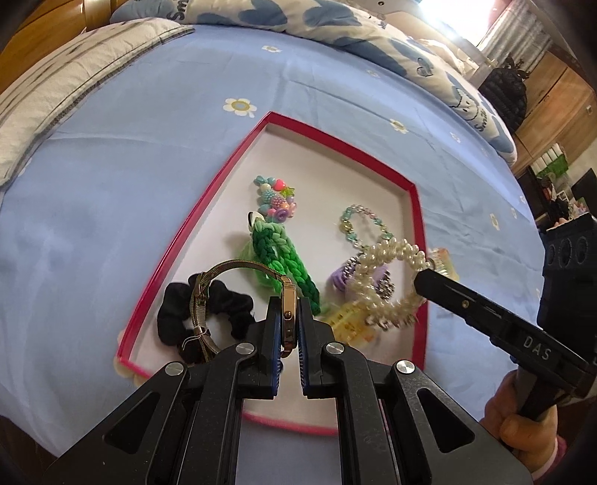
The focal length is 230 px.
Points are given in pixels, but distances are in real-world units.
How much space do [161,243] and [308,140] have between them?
20.5cm

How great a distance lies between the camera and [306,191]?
23.2 centimetres

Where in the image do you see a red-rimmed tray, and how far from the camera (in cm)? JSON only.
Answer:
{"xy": [179, 238], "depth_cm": 14.1}

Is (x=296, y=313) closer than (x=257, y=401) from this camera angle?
Yes

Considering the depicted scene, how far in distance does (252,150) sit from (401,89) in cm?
63.1

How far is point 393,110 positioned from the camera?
418 mm

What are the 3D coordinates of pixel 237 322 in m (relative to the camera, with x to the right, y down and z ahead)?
(-0.033, 0.050, 0.143)

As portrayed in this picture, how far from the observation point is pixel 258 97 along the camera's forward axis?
0.288 meters

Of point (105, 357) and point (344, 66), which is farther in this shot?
point (344, 66)

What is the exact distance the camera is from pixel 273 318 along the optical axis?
9.9cm

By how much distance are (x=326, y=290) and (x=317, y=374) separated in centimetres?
12.1

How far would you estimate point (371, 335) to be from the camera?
15.5 cm

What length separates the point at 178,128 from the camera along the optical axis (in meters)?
0.221

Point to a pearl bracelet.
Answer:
(386, 258)

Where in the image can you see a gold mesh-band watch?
(289, 314)

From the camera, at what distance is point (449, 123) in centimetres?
57.8

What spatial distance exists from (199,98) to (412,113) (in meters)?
0.509

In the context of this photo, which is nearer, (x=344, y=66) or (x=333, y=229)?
(x=333, y=229)

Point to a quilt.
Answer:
(335, 26)

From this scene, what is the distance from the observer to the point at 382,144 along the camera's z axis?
32.9 centimetres

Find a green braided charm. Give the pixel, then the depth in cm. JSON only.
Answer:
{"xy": [287, 254], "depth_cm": 16.7}

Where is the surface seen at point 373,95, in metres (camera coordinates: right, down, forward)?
(0.198, -0.347, 0.424)

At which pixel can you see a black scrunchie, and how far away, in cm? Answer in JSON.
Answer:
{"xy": [220, 305], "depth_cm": 14.3}
